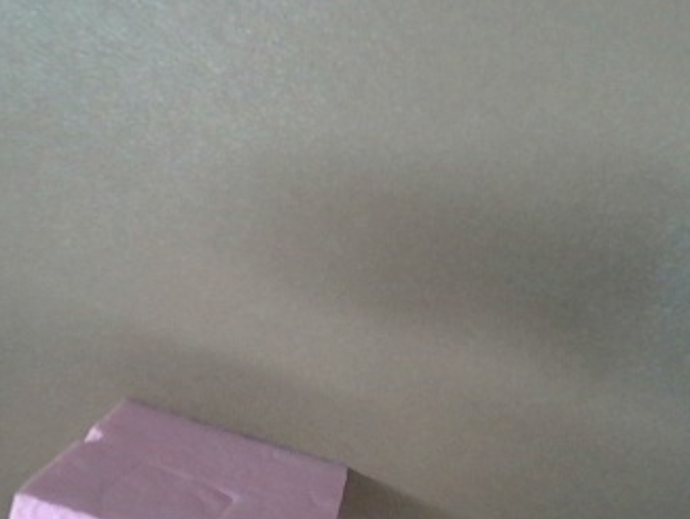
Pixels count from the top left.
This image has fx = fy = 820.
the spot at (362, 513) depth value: 20.2 cm
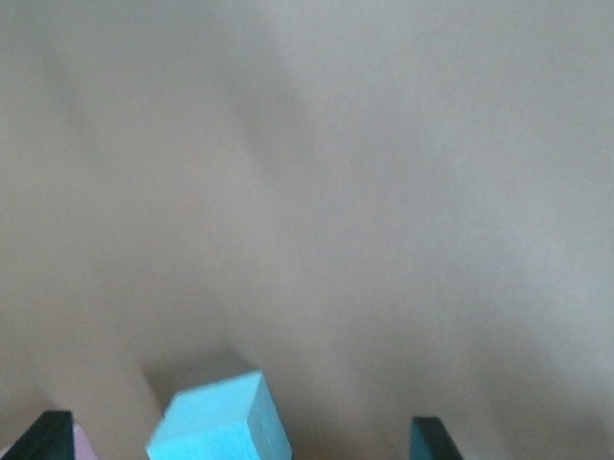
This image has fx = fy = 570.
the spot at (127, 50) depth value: 32.2 cm
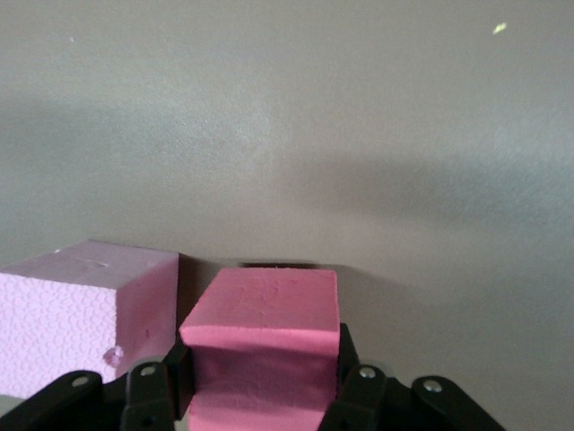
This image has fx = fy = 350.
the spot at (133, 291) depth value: 15.5 cm
